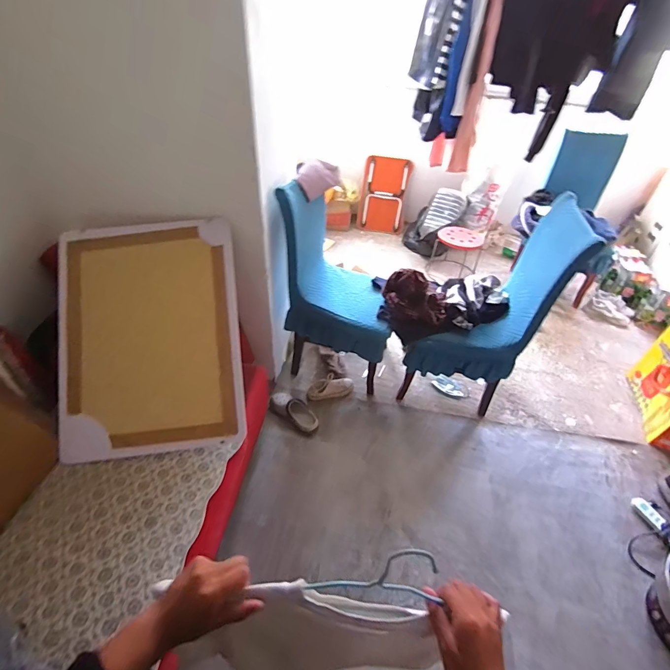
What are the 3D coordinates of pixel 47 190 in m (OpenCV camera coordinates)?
(-0.828, -0.417, 1.073)

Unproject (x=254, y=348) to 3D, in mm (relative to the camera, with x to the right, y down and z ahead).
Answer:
(-400, 67, 1850)

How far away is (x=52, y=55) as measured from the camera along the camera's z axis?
872mm

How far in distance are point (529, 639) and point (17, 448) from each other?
167.9cm

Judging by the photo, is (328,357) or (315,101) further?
(315,101)

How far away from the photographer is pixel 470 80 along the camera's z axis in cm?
174.6

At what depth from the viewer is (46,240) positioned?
131.1 centimetres

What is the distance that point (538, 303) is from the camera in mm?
1444

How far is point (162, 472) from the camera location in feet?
3.75

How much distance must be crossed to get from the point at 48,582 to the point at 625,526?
200.0 cm

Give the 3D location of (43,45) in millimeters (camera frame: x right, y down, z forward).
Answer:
(-662, -656, 844)

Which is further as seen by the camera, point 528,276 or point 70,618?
point 528,276

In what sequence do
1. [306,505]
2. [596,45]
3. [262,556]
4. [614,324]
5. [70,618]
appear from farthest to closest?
[614,324], [596,45], [306,505], [262,556], [70,618]

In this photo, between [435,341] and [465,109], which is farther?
[465,109]

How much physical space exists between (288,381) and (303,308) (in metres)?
0.45

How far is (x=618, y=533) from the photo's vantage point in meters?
1.51

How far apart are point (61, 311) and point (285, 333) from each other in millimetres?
904

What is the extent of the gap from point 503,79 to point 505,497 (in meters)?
2.00

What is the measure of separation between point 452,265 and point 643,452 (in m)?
1.57

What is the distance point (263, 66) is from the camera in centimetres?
206.3

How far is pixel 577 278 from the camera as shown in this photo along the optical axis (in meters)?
2.44

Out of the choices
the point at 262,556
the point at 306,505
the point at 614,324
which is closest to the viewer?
the point at 262,556

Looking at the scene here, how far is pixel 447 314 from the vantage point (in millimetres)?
1604
